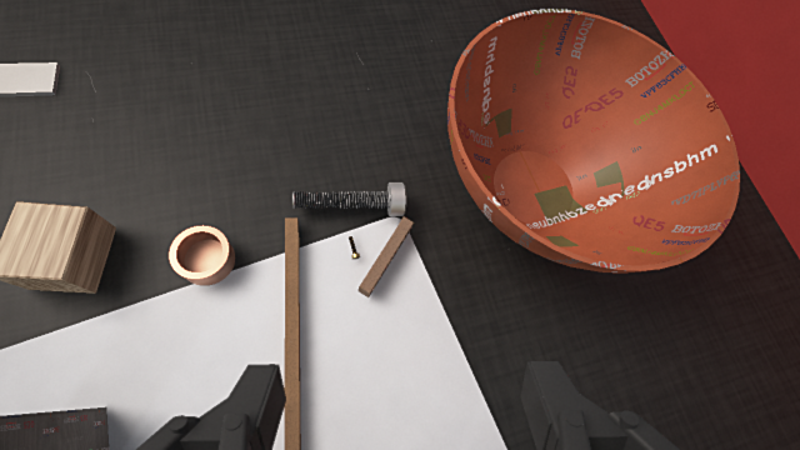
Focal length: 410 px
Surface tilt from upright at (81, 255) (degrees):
0
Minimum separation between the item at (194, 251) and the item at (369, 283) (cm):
10.6
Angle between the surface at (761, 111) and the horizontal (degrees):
90
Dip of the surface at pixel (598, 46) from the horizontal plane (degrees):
70
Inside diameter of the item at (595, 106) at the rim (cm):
22.9
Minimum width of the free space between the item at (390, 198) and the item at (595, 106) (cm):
5.1
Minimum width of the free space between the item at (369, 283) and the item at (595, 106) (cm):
5.7
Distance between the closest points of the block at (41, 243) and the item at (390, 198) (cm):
14.6
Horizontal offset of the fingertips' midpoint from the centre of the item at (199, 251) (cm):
16.5
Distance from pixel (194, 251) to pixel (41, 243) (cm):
9.7
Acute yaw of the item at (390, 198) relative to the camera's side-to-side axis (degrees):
4
